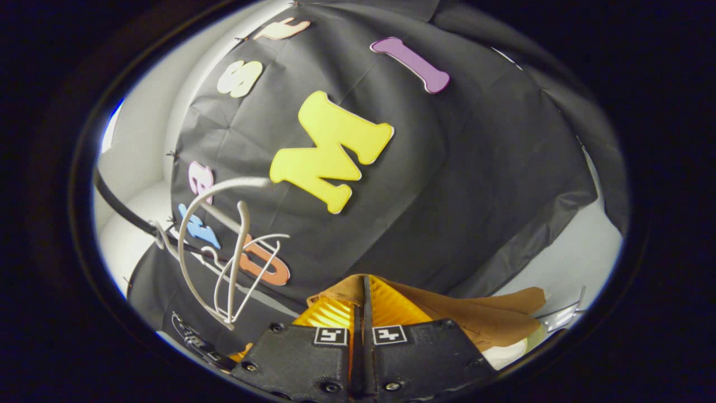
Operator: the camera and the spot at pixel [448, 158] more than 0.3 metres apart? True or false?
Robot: True
